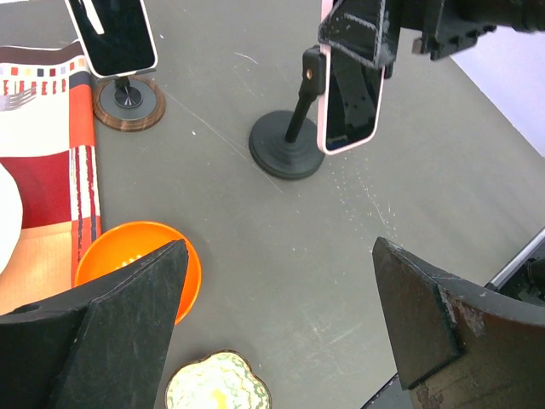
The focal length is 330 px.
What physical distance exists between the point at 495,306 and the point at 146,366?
10.0 centimetres

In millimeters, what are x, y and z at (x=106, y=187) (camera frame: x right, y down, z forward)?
(-205, -22, 400)

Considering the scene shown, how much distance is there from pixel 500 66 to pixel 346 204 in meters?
0.504

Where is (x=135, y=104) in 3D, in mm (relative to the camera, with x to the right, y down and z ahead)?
(-189, -135, 444)

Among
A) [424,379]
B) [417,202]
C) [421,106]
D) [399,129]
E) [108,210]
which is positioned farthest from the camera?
[421,106]

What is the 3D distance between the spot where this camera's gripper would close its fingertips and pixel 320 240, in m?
0.302

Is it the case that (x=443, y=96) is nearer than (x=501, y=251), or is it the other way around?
(x=501, y=251)

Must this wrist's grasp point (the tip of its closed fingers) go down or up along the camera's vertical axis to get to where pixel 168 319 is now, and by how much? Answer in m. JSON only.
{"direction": "down", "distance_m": 0.024}

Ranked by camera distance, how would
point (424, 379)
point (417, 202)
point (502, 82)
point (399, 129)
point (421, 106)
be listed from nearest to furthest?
1. point (424, 379)
2. point (417, 202)
3. point (399, 129)
4. point (421, 106)
5. point (502, 82)

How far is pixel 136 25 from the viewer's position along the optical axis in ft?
1.211

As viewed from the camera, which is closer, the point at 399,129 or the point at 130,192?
the point at 130,192

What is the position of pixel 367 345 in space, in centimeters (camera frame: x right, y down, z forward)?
(11.0, 17.0, 40.2)

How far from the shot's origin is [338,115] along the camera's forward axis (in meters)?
0.312

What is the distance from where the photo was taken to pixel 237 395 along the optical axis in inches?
12.78

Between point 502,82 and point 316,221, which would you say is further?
point 502,82

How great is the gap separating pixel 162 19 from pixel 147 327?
569 mm

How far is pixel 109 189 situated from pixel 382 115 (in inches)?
17.54

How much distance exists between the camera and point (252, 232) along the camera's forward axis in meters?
0.425

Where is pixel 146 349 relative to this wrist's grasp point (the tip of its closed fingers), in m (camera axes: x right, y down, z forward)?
(-0.043, 0.027, -0.044)

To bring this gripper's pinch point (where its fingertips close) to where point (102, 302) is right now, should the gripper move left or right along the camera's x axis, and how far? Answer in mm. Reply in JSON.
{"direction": "left", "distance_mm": 44}

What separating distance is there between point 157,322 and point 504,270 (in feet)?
1.811

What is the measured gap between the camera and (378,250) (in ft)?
0.466

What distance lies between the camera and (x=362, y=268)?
443 millimetres

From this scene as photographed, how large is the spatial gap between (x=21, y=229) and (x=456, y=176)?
619 millimetres

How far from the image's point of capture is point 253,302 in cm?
38.9

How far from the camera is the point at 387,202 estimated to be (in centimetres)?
49.9

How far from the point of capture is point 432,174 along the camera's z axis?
1.800 feet
